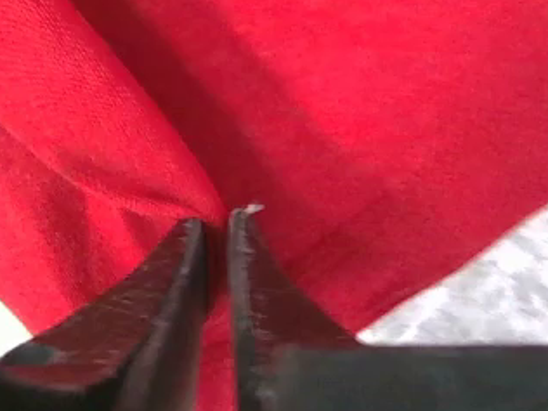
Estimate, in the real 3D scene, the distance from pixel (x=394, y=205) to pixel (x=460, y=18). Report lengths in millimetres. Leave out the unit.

48

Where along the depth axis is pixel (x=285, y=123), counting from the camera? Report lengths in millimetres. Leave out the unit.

165

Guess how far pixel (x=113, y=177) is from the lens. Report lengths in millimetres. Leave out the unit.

158

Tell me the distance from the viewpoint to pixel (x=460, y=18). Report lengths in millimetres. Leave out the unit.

150

